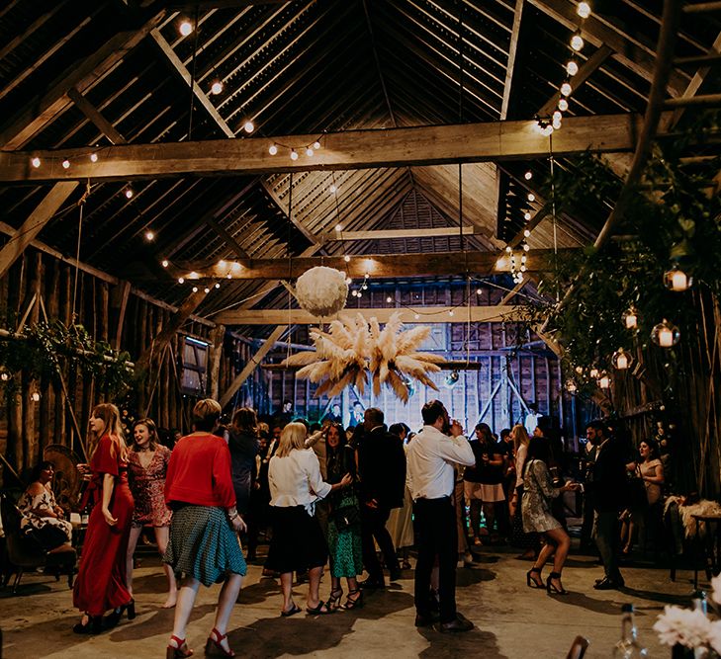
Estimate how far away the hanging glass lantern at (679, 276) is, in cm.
392.4
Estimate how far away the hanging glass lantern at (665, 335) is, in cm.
425.4
